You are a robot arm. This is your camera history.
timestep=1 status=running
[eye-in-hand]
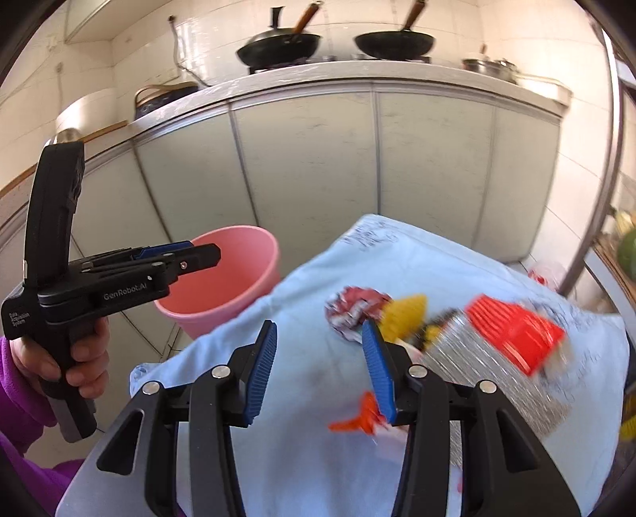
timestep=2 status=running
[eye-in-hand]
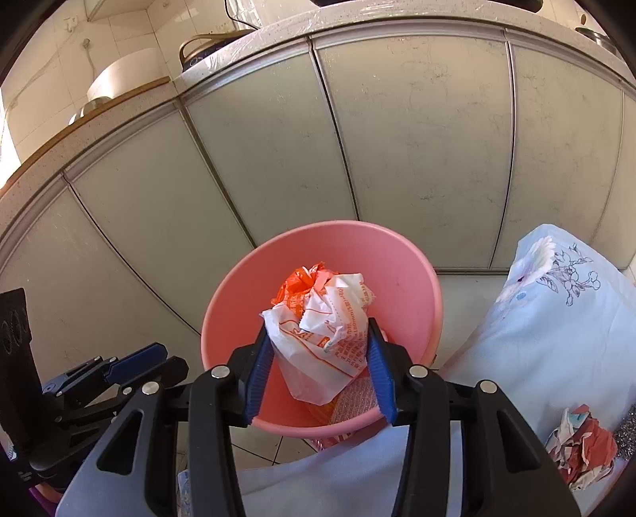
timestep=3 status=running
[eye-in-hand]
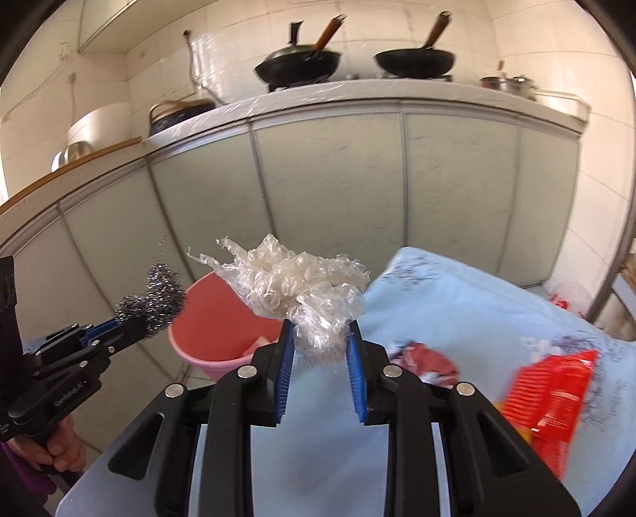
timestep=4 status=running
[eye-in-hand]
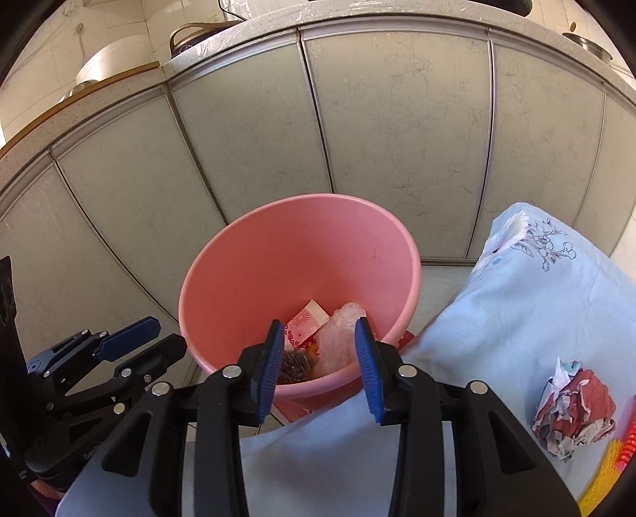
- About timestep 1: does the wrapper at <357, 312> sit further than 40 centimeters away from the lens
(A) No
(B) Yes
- (A)
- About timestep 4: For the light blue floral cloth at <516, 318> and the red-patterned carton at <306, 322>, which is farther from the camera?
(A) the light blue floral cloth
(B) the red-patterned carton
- (B)
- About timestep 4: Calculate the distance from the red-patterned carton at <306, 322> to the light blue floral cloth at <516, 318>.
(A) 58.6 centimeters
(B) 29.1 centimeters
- (B)
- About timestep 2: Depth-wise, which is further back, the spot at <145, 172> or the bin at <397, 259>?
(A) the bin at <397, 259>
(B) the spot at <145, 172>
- (B)
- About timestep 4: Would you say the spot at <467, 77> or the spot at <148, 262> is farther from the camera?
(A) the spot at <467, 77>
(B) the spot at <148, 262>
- (B)
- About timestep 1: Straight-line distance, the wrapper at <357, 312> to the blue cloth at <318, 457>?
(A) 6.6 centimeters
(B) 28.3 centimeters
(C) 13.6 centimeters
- (C)
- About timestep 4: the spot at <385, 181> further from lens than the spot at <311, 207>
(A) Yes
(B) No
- (A)
